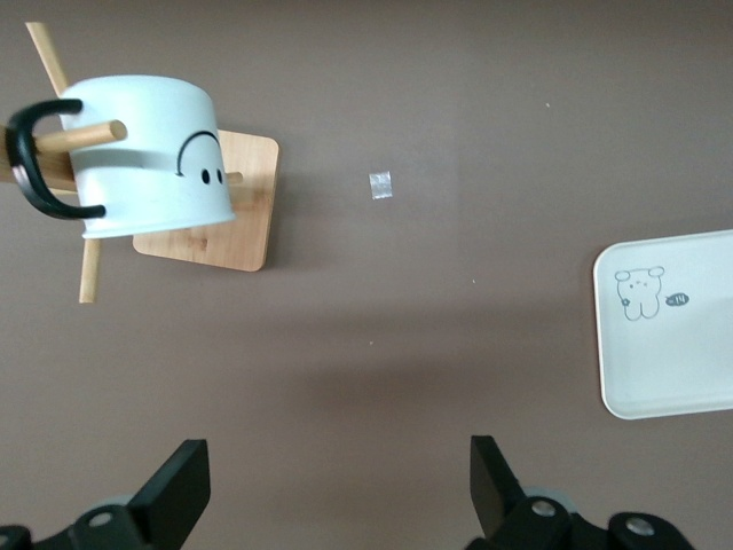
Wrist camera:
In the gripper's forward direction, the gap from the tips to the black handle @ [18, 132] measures 6.5cm.
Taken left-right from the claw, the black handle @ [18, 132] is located 16.4cm to the left.
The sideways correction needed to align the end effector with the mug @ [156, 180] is 11.3cm to the left.
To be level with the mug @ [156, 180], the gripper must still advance 10.0cm.
